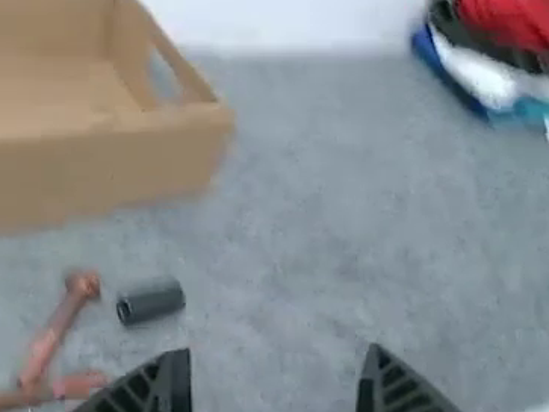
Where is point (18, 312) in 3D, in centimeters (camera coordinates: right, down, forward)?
(-13.4, 5.6, 34.7)

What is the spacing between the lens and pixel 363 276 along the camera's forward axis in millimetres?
451

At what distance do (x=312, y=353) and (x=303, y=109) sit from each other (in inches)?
10.42

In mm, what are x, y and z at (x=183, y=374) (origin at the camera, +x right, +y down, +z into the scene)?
(-16, 30, 120)

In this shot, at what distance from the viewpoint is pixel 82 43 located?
541mm

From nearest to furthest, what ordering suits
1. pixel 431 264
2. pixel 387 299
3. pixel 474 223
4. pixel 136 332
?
pixel 136 332 < pixel 387 299 < pixel 431 264 < pixel 474 223

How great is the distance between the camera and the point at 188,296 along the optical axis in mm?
391

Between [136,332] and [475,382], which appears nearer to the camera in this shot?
[136,332]

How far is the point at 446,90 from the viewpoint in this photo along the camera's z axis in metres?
0.707

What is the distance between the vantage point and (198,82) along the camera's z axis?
17.65 inches

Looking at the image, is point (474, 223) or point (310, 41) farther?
point (310, 41)

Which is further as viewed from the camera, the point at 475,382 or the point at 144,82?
the point at 144,82

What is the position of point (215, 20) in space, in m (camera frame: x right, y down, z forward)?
(-0.052, -0.161, 0.607)

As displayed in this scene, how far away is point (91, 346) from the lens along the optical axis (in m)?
0.345

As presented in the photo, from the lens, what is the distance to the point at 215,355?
36.5 centimetres

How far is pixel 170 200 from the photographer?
0.446 meters

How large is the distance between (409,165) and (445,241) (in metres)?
0.090

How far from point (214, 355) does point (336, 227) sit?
15.4 centimetres

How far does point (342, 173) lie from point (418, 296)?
0.127 metres

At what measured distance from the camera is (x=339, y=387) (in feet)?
1.229

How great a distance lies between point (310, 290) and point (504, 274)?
15.9cm

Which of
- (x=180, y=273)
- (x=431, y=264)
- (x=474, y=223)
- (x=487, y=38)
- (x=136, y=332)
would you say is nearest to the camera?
(x=136, y=332)

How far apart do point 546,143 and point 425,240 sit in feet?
0.815
